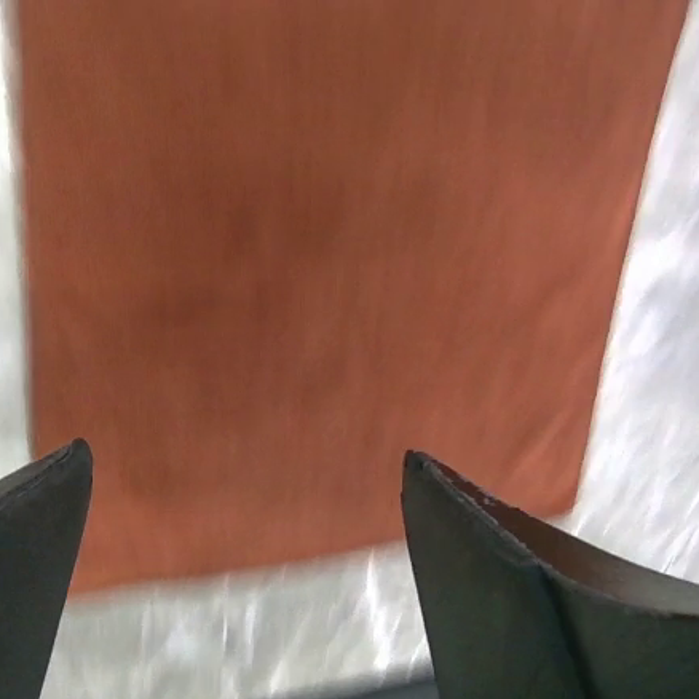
To center on the brown towel at pixel (329, 224), the arm must translate right.
The remaining forward travel before the fingers are even with the brown towel at pixel (329, 224) is 137 mm.
